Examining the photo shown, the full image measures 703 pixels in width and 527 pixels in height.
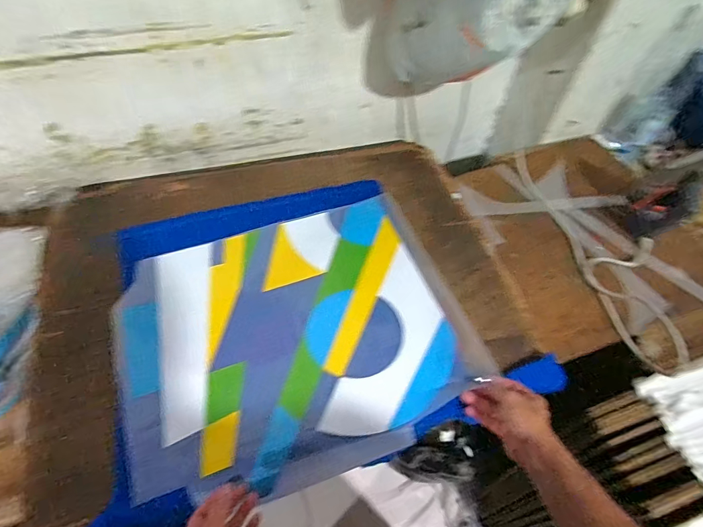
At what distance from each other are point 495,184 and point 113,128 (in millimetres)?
818

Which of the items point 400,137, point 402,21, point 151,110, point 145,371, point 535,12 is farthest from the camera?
point 400,137

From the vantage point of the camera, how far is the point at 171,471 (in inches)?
22.05

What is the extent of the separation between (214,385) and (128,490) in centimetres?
16.6

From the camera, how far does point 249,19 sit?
727 millimetres

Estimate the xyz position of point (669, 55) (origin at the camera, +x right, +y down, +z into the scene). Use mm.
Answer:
(678, -443, 836)

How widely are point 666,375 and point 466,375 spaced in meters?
0.334

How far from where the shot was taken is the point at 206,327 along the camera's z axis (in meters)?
0.677

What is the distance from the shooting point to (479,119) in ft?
3.550

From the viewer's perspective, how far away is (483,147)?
3.829 ft

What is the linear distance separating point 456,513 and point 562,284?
87.2cm

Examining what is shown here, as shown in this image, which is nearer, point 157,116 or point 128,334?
point 128,334

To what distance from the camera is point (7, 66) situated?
2.284 feet

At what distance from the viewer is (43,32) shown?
2.223 feet

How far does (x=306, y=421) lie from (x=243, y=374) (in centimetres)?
12.5

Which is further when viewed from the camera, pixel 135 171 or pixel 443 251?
pixel 135 171

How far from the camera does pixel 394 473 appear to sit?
1274 mm

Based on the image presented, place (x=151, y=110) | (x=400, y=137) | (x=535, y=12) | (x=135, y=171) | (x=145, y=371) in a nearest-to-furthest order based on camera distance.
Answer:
(x=535, y=12), (x=145, y=371), (x=151, y=110), (x=135, y=171), (x=400, y=137)

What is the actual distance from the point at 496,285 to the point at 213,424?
535mm

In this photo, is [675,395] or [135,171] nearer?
[675,395]

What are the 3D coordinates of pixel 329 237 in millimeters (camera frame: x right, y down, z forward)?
(-43, -51, 788)

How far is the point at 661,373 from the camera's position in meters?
0.638

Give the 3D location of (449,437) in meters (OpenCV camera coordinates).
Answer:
(0.238, 0.420, 0.949)
